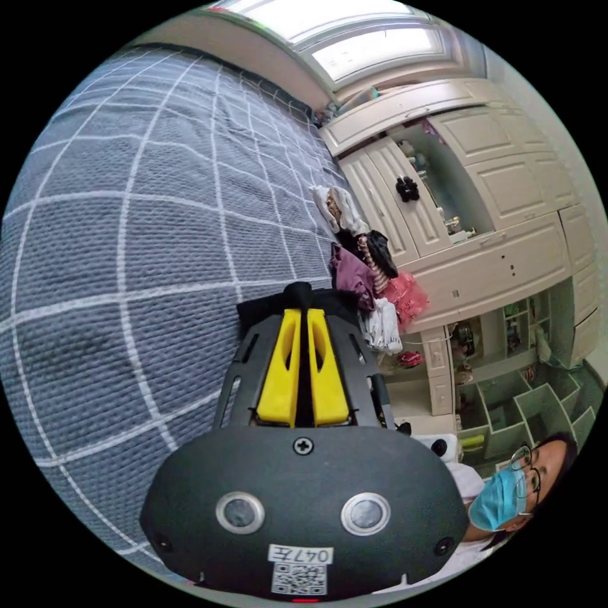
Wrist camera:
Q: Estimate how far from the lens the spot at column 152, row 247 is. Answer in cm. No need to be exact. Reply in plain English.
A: The depth of the spot at column 152, row 247 is 19 cm.
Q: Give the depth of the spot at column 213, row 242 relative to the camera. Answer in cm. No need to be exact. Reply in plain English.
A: From where the picture was taken, the spot at column 213, row 242 is about 29 cm away.
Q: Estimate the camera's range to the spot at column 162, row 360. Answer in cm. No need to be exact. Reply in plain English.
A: In this image, the depth of the spot at column 162, row 360 is roughly 18 cm.
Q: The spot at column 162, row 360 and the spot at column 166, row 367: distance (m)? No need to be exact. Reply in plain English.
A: The vector from the spot at column 162, row 360 to the spot at column 166, row 367 has a length of 0.01 m.
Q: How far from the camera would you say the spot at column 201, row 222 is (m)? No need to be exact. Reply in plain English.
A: From the viewpoint of this photo, the spot at column 201, row 222 is 0.27 m away.
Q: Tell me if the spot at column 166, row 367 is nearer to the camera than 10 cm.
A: no
